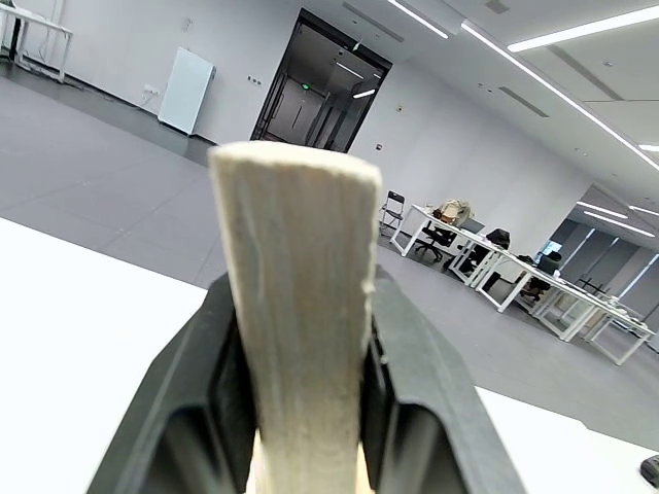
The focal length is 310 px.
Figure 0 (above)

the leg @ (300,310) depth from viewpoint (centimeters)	5.9
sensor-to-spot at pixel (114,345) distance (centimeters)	32.6
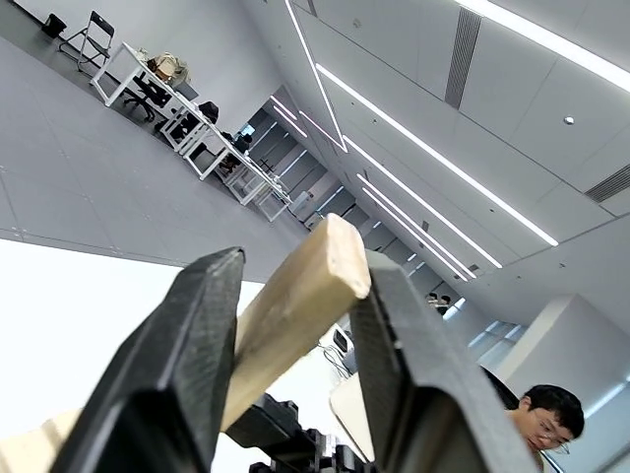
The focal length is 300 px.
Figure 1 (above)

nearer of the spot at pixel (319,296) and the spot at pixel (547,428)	spot at pixel (319,296)
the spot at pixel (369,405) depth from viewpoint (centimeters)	6.8
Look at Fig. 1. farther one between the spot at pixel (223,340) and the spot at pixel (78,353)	spot at pixel (78,353)
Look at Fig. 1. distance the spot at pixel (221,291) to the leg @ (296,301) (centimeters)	1.9
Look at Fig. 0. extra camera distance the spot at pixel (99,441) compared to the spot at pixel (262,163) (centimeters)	19.3
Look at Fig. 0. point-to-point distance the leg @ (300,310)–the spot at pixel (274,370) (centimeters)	1.5
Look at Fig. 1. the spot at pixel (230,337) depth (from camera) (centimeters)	8.2
